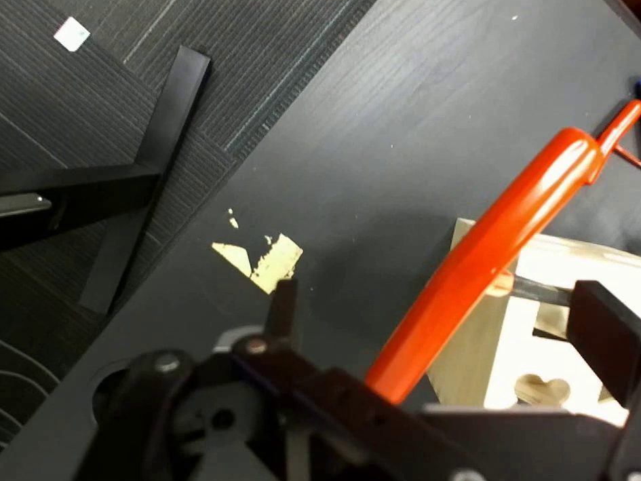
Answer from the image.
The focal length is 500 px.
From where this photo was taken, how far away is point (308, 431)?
3.6 in
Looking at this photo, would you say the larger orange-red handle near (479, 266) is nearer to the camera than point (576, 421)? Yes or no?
no
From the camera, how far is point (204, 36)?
43.6 in
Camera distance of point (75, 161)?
45.4 in
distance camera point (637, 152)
16.4 in
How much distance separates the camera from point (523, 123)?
16.2 in
